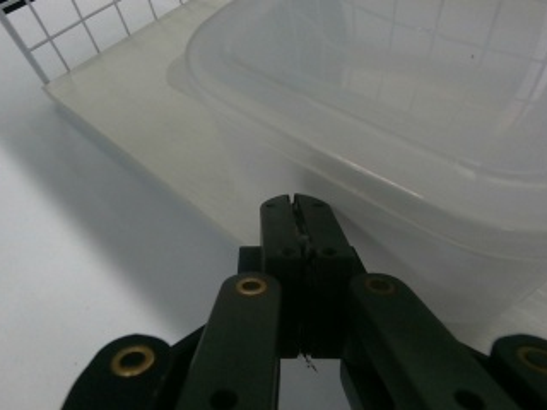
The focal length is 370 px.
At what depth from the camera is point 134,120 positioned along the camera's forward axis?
197mm

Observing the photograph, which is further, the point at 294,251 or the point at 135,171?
the point at 135,171

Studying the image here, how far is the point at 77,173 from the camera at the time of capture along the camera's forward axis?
0.657 feet

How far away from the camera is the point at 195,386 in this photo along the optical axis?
1.97 inches

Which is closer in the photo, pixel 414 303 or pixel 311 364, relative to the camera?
pixel 414 303

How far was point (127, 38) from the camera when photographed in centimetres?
25.4

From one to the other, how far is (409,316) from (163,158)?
14.5cm

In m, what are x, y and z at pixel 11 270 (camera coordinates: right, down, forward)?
(-0.122, 0.031, 0.168)

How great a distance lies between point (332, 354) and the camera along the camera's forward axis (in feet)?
0.266

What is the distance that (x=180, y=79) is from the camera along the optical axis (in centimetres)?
21.6

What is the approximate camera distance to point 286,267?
3.14 inches

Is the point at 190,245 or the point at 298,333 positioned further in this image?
the point at 190,245

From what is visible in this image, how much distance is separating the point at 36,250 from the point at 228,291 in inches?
5.75

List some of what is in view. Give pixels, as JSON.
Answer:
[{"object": "translucent plastic container", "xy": [429, 128]}]

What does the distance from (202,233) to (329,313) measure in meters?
0.100

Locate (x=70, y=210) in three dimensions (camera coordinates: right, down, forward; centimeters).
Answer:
(-10.3, 0.3, 18.5)

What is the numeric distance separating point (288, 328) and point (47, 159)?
0.193 m

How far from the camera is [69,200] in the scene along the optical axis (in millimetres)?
189
